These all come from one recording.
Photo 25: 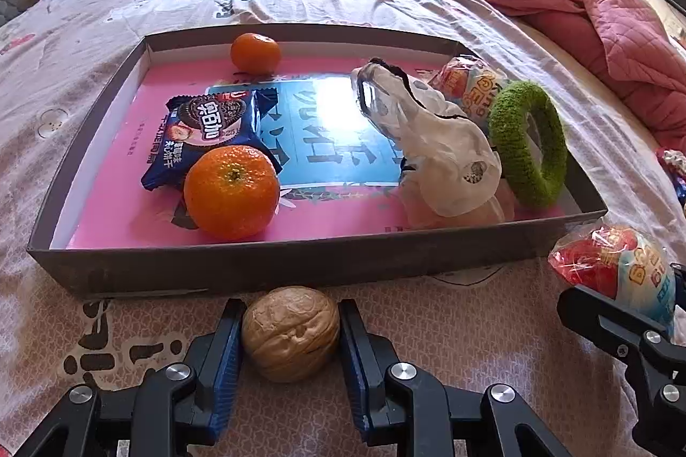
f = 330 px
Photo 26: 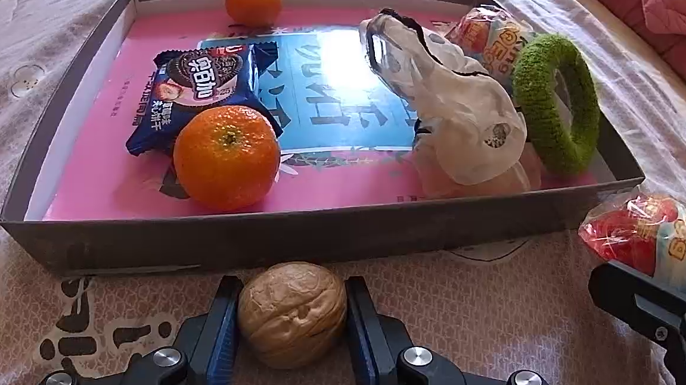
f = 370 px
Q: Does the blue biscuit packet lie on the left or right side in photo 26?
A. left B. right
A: A
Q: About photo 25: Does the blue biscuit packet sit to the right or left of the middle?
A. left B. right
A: A
